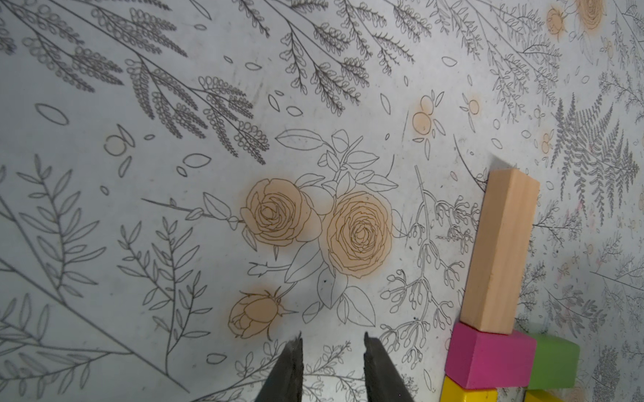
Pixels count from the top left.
Of the spot at (x=57, y=346) and the spot at (x=430, y=254), the one farther from the camera is the spot at (x=430, y=254).
The distance from the camera to the spot at (x=276, y=53) is 100 mm.
Measured from the camera, the spot at (x=440, y=312) is 137 mm away.
Comparing how far the spot at (x=392, y=94) and the spot at (x=97, y=370) are from the camera, the farther is the spot at (x=392, y=94).
The spot at (x=276, y=53) and the spot at (x=294, y=386) sit about 113 mm from each other.
The camera depth at the spot at (x=294, y=386) is 77 mm.
Between the spot at (x=440, y=312) and the spot at (x=57, y=346), the distance is 162 mm.
